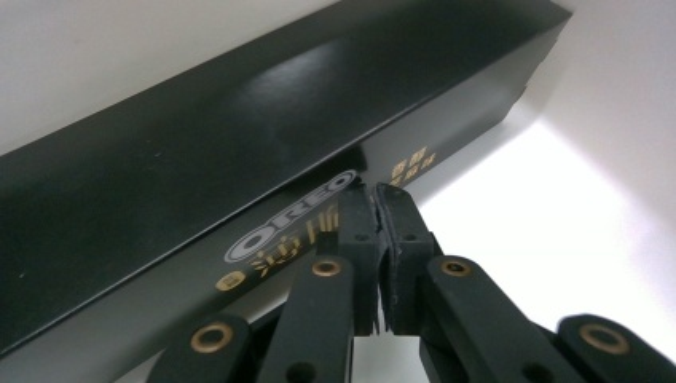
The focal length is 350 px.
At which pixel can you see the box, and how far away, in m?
[239, 136], 0.096 m

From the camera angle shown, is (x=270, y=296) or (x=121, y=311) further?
(x=270, y=296)

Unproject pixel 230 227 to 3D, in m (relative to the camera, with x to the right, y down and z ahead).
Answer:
(-0.027, 0.009, 0.088)

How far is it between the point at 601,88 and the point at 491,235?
68 mm

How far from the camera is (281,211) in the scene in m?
0.09

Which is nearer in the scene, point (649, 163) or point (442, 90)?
point (442, 90)

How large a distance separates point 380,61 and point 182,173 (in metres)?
0.07

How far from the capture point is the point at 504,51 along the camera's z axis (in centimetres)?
10.9

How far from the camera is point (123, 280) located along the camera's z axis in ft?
0.26

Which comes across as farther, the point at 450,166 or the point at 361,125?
the point at 450,166

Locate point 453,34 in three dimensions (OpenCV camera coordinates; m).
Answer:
(0.038, -0.051, 0.113)

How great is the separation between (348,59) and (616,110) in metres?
0.10

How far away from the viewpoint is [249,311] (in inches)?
4.32

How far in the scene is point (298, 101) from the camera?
3.98 inches

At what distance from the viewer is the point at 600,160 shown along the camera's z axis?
0.462 feet

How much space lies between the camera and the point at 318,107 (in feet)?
0.33

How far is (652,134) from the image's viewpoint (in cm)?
12.1
